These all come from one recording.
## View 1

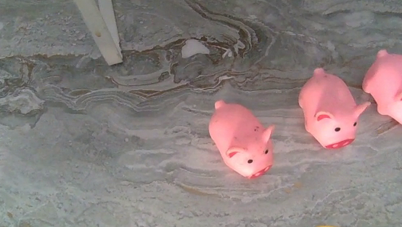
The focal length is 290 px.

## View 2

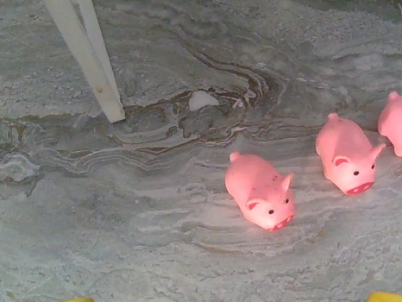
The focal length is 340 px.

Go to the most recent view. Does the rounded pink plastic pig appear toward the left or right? Right.
